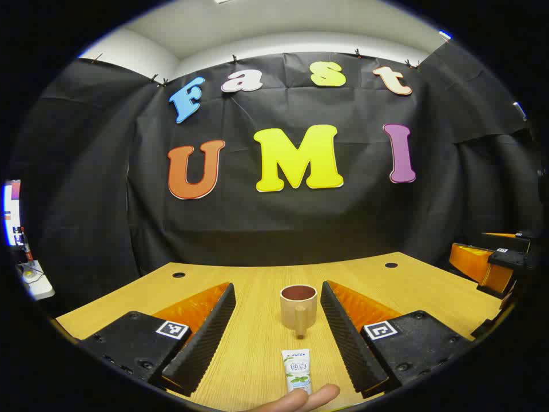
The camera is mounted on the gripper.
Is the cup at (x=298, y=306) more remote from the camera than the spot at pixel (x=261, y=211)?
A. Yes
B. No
B.
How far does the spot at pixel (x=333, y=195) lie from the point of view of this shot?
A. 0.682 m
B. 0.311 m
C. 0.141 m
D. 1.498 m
A.
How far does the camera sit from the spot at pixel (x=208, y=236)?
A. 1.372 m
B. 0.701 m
B.
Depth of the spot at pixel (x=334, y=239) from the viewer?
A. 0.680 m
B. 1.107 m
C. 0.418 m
A.
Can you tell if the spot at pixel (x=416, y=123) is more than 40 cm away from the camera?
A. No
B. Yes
B.
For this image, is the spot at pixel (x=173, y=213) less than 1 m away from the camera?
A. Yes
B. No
A.
